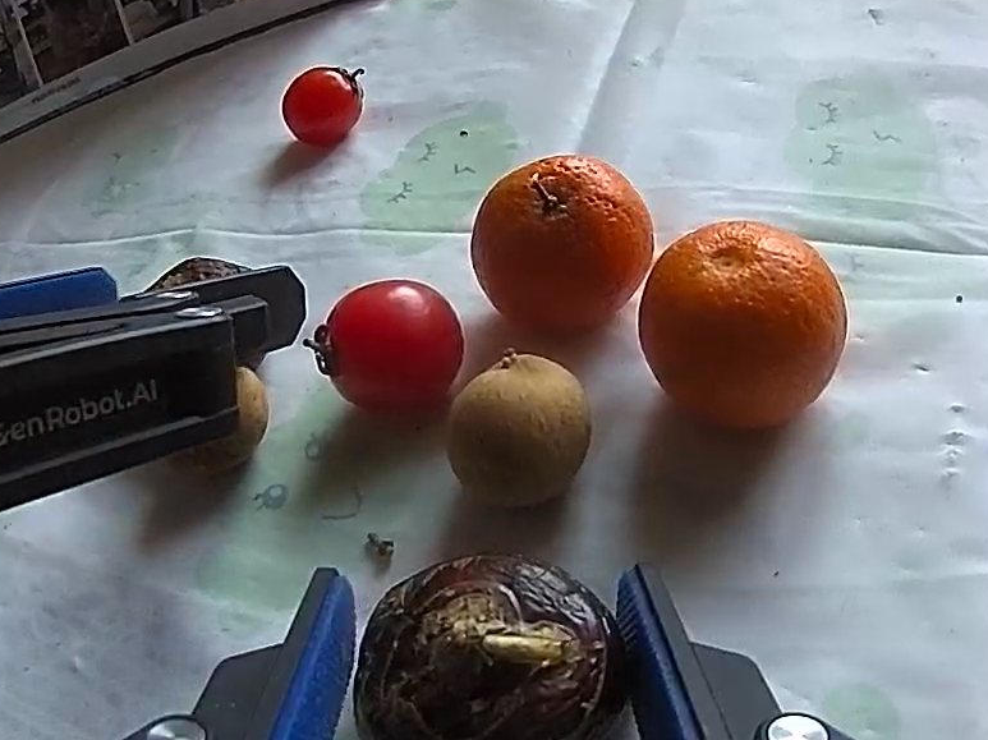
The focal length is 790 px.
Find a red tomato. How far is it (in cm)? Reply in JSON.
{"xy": [389, 343], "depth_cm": 15.7}
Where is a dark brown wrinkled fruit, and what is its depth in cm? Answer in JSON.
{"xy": [488, 660], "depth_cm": 9.9}
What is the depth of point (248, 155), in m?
0.269
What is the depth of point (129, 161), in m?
0.301
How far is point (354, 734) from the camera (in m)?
0.125
